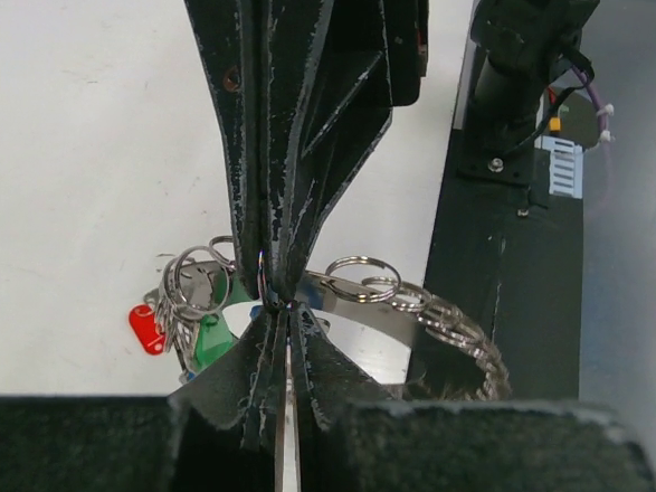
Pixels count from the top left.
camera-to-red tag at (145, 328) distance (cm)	40.2
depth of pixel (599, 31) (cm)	58.3
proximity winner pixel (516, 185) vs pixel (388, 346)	pixel (388, 346)
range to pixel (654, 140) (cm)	50.5
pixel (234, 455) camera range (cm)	4.7
